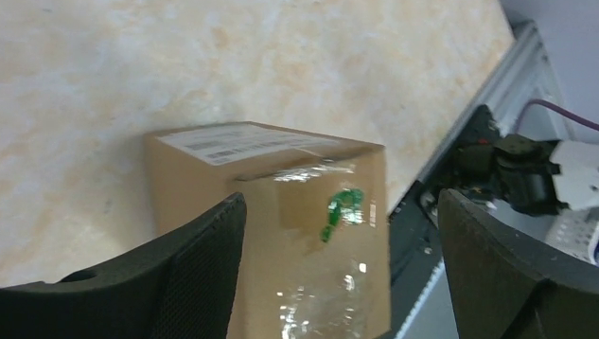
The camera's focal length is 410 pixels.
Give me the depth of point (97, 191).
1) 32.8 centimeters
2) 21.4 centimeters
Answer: 1
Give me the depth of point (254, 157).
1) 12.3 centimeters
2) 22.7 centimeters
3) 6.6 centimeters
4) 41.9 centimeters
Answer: 2
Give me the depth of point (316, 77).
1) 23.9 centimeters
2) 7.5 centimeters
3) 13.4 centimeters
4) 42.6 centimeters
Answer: 4
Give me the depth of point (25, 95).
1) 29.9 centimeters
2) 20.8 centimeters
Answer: 1
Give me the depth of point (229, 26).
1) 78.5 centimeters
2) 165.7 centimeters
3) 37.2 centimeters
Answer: 3
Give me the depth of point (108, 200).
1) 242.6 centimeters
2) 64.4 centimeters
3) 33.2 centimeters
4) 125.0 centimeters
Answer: 3
